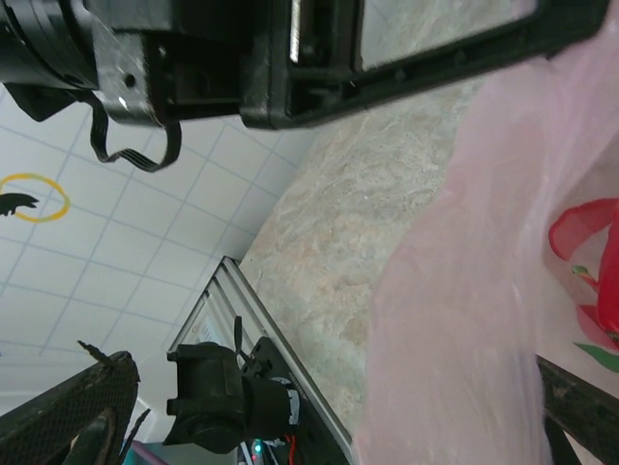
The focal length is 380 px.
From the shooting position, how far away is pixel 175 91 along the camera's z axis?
8.7 cm

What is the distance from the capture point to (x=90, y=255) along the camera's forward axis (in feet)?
1.853

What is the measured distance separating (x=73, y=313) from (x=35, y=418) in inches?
24.55

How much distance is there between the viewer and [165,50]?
0.084 m

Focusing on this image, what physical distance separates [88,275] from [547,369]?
63.4cm

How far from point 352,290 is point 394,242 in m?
0.072

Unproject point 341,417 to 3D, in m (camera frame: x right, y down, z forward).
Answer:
(0.029, 0.183, 0.376)

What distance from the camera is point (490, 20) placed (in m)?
0.426

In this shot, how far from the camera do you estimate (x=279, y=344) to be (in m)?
0.482

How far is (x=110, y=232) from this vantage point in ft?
1.858

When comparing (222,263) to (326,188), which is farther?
(222,263)

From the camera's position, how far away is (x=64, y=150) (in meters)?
0.498

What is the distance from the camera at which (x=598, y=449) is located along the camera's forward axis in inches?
2.54

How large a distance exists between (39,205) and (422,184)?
500 millimetres

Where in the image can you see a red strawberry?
(609, 276)

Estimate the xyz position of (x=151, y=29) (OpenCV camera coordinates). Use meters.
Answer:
(-0.035, -0.044, 0.081)

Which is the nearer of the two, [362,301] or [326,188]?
[362,301]

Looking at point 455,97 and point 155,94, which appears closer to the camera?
point 155,94
